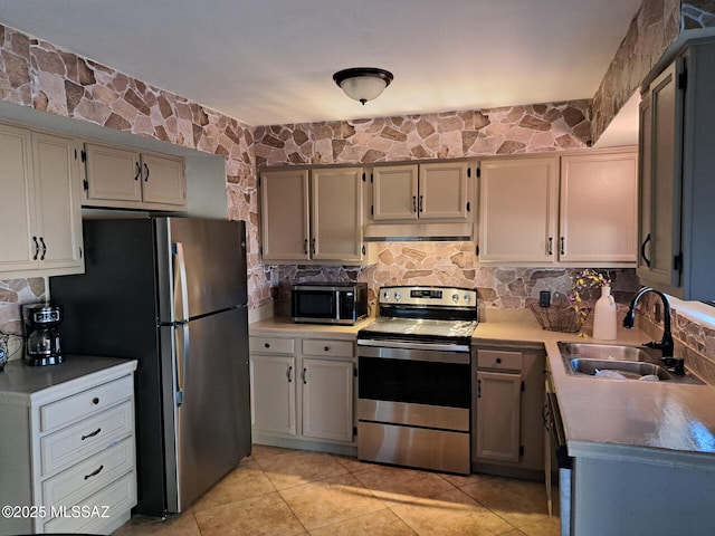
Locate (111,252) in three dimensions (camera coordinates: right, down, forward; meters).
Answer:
(-1.32, -0.08, 2.62)

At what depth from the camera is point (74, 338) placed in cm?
273

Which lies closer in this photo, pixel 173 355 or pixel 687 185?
pixel 687 185

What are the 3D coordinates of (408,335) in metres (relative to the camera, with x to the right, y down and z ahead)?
(0.33, 0.44, 3.19)

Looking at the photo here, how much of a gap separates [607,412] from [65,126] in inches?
109

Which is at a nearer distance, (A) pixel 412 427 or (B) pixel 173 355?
(B) pixel 173 355

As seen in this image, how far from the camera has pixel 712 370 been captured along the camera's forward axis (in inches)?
80.4

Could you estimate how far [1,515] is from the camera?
2135mm

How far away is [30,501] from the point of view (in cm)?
209

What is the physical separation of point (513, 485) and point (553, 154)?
2.11 meters

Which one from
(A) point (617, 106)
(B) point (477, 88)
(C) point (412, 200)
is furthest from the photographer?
(C) point (412, 200)

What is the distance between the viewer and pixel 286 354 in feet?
11.4

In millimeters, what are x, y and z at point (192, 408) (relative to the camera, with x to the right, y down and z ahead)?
(-931, 792, 2760)

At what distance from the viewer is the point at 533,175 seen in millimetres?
3215

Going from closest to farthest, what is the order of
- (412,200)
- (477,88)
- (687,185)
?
1. (687,185)
2. (477,88)
3. (412,200)

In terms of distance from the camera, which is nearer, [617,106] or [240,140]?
[617,106]

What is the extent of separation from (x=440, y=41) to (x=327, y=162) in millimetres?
1646

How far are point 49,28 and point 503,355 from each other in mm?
2852

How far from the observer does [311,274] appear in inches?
159

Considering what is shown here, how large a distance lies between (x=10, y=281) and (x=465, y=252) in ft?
9.36

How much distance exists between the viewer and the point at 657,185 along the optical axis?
1773mm

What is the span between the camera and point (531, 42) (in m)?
2.21

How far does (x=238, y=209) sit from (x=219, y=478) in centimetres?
184
